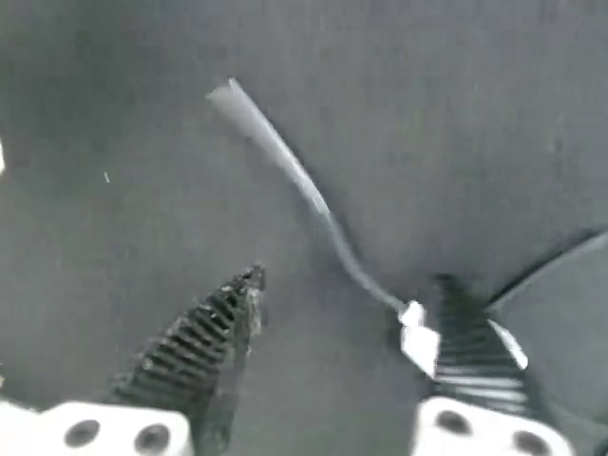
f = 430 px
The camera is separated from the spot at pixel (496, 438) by 0.074 metres.
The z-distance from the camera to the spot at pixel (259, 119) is 0.174 metres.
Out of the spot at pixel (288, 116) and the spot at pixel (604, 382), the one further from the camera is the spot at pixel (604, 382).
